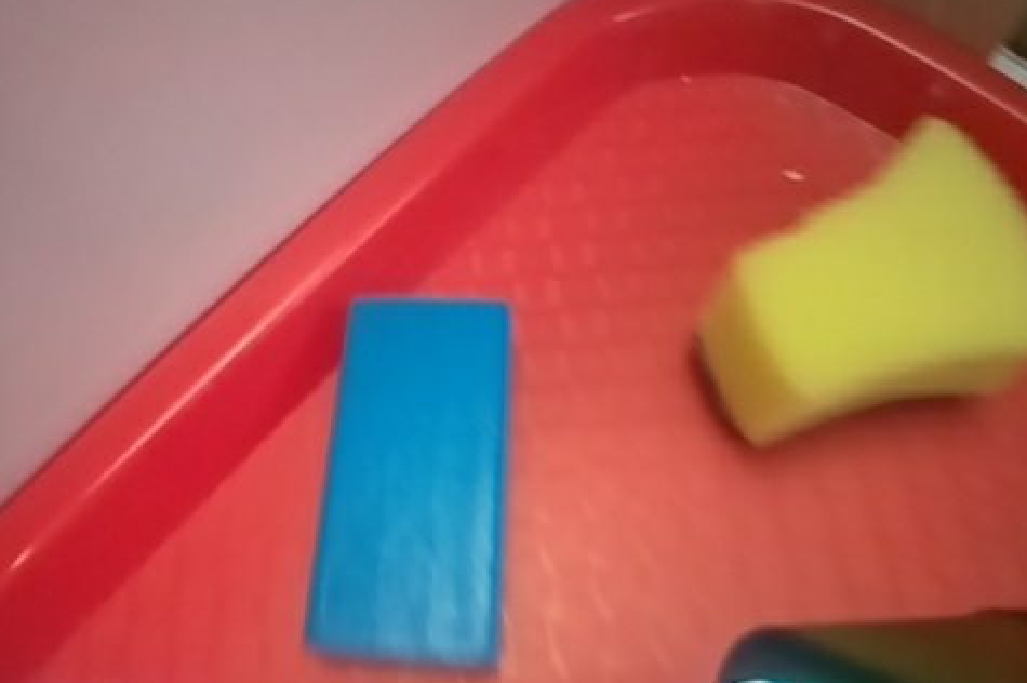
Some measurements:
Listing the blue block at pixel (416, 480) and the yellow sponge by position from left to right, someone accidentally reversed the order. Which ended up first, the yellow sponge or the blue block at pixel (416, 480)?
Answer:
the yellow sponge
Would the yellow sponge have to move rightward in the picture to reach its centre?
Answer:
no
